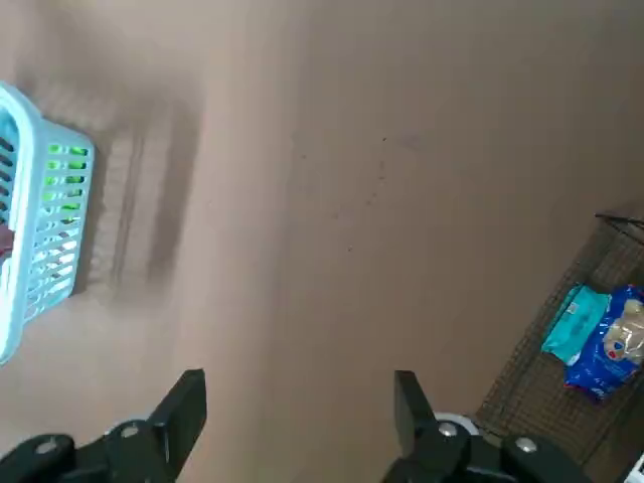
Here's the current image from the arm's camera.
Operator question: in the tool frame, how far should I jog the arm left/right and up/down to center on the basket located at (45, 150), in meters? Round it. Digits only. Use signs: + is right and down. (-0.28, -0.12)
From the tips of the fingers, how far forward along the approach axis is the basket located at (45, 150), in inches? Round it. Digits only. 10
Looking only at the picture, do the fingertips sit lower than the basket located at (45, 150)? yes
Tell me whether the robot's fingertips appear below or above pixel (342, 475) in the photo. above
